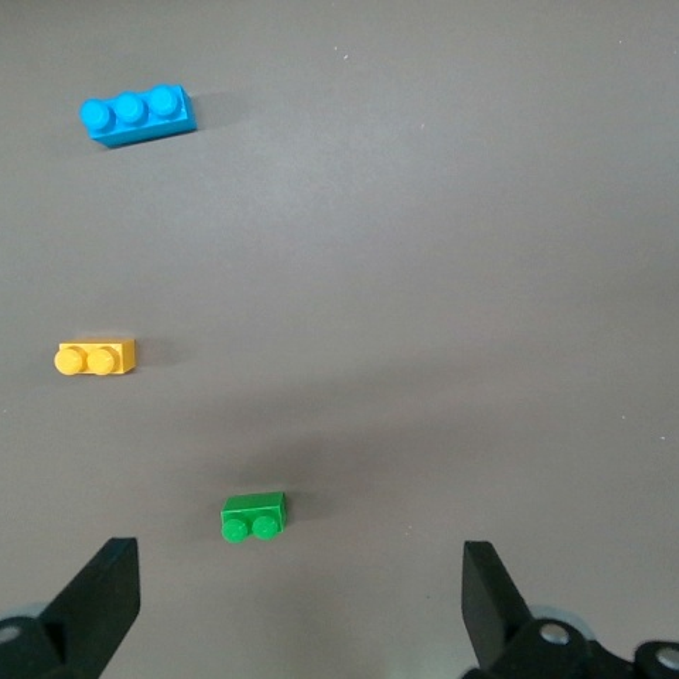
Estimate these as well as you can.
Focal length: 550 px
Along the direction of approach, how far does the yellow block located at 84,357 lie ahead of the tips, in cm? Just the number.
37.3

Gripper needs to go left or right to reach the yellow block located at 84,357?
left

